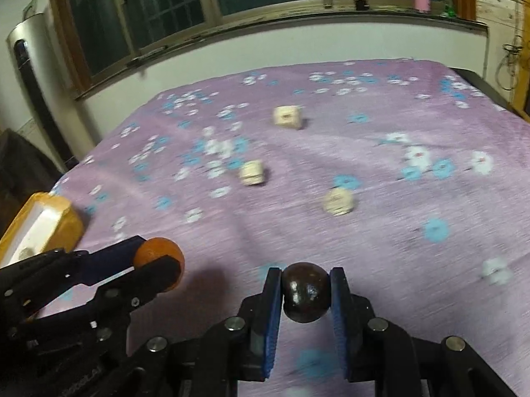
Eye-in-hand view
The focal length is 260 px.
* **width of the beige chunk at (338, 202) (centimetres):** 2.4
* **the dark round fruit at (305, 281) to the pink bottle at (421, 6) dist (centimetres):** 120.9
